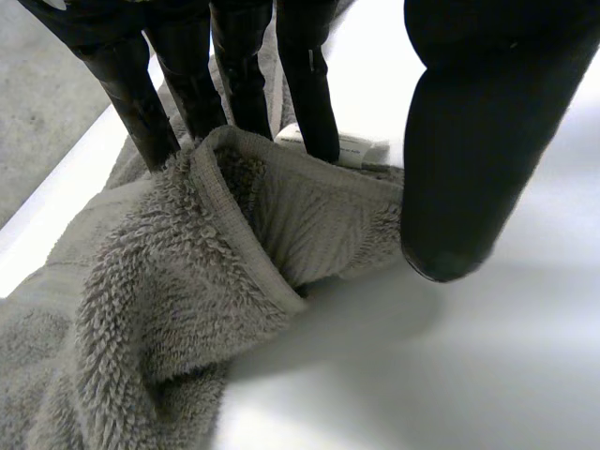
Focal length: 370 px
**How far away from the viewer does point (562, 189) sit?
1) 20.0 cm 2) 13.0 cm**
1)

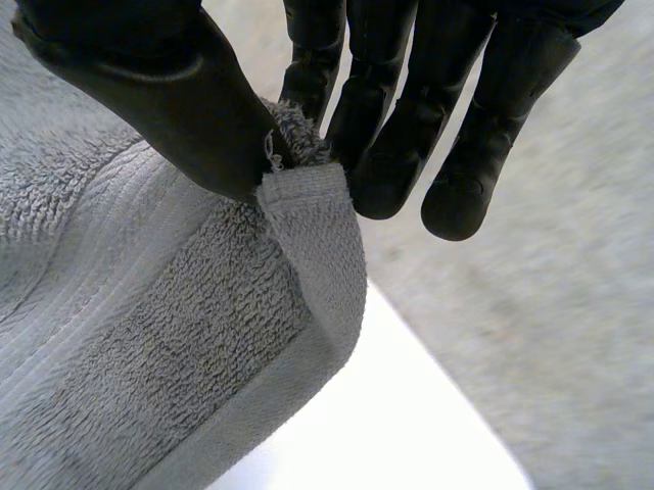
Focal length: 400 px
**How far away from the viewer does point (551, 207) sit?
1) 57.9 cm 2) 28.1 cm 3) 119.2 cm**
1)

